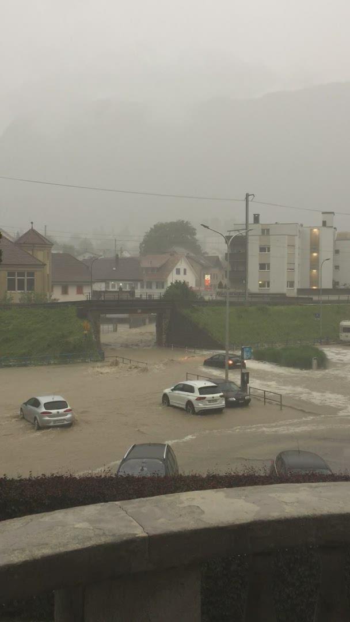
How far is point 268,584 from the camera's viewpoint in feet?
14.2

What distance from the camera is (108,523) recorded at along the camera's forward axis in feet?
14.2

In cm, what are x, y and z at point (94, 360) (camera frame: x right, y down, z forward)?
(-725, 450, 5091)

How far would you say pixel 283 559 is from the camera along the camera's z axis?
4887 mm

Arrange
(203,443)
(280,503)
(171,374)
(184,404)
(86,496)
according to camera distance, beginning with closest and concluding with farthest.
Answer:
1. (280,503)
2. (86,496)
3. (203,443)
4. (184,404)
5. (171,374)

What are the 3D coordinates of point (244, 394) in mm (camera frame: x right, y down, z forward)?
(3742, 4450, 30156)

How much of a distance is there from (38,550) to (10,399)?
31143mm

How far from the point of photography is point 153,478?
7.81m

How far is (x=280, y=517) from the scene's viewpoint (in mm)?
4316

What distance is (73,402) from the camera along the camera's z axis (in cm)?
3259

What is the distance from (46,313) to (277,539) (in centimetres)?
5362

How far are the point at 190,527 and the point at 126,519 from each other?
56cm

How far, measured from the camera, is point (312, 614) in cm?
473

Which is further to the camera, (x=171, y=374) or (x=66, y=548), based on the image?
(x=171, y=374)

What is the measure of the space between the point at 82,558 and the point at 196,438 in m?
20.1

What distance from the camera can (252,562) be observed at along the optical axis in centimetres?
432

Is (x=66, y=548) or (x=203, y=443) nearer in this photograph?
(x=66, y=548)

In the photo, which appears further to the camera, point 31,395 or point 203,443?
point 31,395

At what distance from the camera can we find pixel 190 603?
4121 mm

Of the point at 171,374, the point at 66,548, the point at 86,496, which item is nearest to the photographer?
the point at 66,548

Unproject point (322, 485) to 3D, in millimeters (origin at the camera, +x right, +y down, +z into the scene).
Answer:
(1423, 1679, 5434)

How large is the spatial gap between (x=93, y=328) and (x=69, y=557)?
2122 inches

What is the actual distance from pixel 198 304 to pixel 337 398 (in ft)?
111
